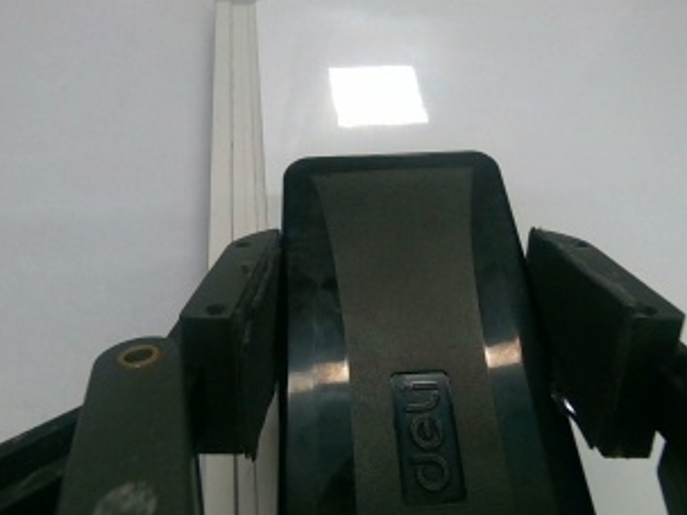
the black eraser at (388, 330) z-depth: 86 millimetres.
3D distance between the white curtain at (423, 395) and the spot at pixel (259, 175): Not in view.
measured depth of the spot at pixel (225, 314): 69 millimetres.
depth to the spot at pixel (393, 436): 76 millimetres.
